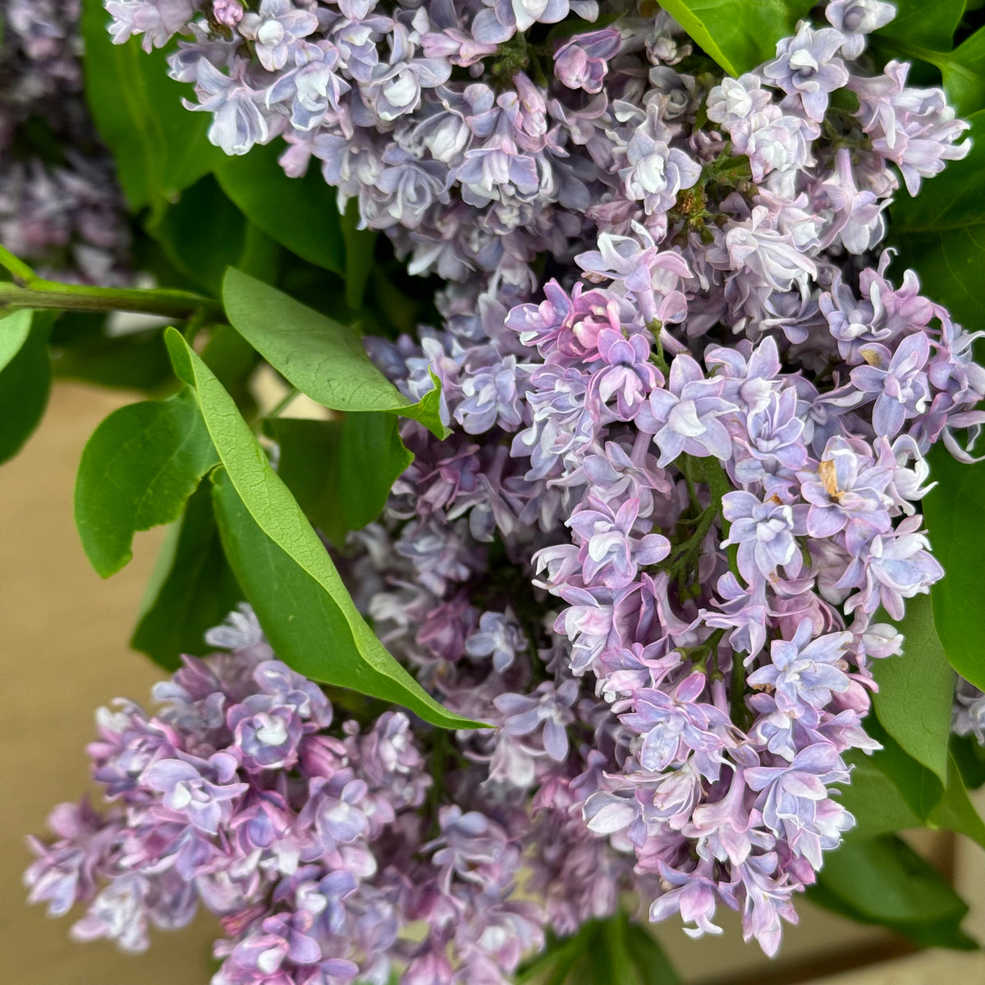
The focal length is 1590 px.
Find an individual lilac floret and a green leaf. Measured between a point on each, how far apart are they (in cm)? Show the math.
Individual lilac floret: pixel (909, 124), depth ≈ 28.8 cm
Green leaf: pixel (290, 562), depth ≈ 31.6 cm
Gap in the image plane ≈ 14.2 cm
Depth gap = 31.6 - 28.8 = 2.8 cm
Straight-line distance = √(gap in the image plane² + depth gap²) = √(14.2² + 2.8²) = 14.5 cm
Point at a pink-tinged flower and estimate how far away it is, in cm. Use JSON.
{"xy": [197, 789], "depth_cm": 32.0}
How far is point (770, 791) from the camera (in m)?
0.278
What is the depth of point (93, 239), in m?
0.439
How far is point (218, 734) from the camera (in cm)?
34.1
